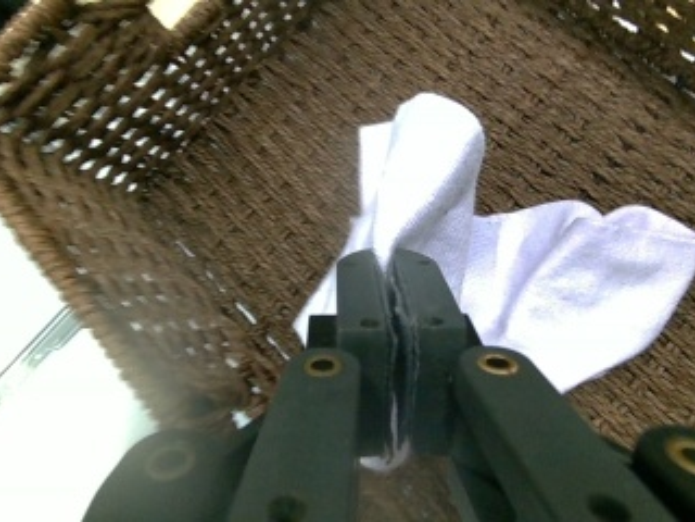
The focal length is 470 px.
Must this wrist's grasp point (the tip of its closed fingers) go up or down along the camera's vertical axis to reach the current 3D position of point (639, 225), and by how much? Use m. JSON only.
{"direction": "up", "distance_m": 0.022}

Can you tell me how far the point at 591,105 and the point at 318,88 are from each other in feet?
0.490

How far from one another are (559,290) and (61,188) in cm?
22.0

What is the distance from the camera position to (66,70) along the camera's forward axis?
192mm

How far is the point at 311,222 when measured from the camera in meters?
0.260

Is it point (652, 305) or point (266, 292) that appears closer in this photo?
point (652, 305)

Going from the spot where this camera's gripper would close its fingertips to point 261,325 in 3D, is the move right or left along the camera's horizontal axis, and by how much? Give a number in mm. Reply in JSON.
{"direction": "left", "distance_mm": 53}

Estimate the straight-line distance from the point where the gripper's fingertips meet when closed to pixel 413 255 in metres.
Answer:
0.012

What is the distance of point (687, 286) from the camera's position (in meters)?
0.201

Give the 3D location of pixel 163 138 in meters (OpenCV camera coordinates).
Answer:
(-0.101, -0.068, 0.258)

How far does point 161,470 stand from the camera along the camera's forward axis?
0.178 ft

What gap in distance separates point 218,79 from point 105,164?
0.249 feet

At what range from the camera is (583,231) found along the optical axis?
0.201 metres

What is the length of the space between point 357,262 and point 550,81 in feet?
0.665

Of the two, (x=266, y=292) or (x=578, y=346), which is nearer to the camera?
(x=578, y=346)

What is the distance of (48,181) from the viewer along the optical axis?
7.70 inches

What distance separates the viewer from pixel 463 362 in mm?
73

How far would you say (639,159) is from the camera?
9.39 inches

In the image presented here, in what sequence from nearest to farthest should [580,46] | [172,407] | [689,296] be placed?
[172,407], [689,296], [580,46]

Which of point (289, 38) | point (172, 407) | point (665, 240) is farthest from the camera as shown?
point (289, 38)

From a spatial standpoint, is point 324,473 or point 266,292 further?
point 266,292

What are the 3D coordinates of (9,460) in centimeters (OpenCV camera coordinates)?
(-19.3, 11.4, 26.5)

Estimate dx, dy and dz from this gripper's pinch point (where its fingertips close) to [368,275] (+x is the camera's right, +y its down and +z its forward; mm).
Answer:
(-3, -3, -12)

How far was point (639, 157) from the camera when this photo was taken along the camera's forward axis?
239mm

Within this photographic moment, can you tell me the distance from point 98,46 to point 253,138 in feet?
0.313

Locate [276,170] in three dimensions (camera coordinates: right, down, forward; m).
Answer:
(-0.040, -0.051, 0.269)

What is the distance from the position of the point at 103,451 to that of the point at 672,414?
0.286m
